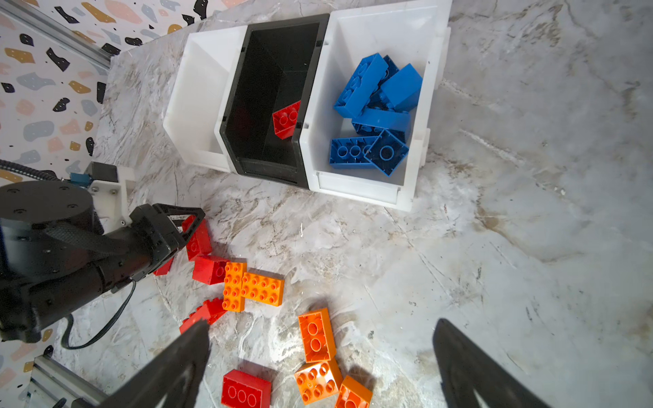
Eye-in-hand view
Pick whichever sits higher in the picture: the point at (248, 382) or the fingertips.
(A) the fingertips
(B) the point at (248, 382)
(A) the fingertips
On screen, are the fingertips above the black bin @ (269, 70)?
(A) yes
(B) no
(B) no
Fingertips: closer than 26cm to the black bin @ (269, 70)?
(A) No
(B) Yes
(A) No
